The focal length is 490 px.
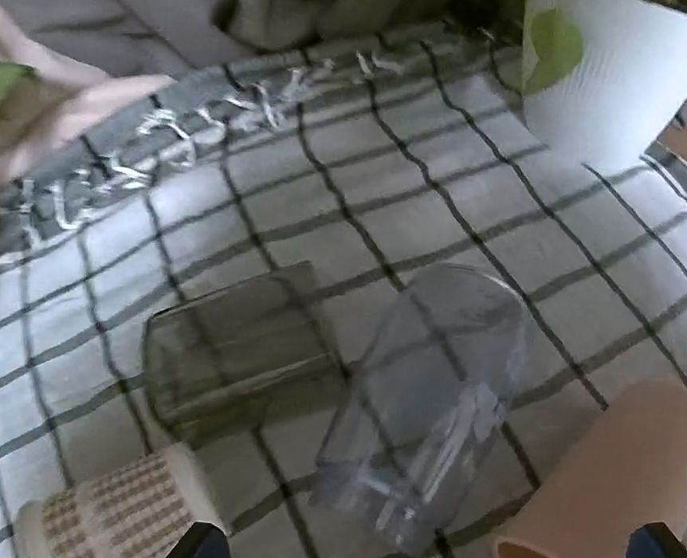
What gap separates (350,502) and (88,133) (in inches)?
13.76

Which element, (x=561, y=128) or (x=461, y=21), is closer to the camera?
(x=561, y=128)

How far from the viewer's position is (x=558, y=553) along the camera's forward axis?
142mm

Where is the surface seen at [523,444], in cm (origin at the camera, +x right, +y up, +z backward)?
(9.3, -8.5, -23.2)

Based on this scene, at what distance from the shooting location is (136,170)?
0.368 meters

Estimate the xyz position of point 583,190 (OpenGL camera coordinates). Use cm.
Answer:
(17.3, 7.2, -32.9)

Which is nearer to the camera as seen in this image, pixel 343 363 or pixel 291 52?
pixel 343 363

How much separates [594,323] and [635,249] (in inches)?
2.97

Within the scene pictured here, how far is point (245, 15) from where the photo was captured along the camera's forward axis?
34.2cm

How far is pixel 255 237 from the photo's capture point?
32.7cm

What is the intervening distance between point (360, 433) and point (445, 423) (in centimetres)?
3.4

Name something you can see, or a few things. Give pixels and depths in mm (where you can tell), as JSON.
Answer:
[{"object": "dark glass", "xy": [235, 358]}, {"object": "pink cup", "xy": [610, 509], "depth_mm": 149}, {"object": "clear cup", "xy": [426, 406]}, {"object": "patterned cup", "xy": [115, 533], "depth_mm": 174}]

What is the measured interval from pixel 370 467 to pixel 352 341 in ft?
0.345

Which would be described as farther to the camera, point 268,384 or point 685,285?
point 685,285

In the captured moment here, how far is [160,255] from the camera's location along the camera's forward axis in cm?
33.0

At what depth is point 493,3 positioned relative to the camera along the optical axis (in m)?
0.388

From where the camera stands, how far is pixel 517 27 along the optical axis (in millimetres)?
388

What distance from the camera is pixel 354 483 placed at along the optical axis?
0.178 meters
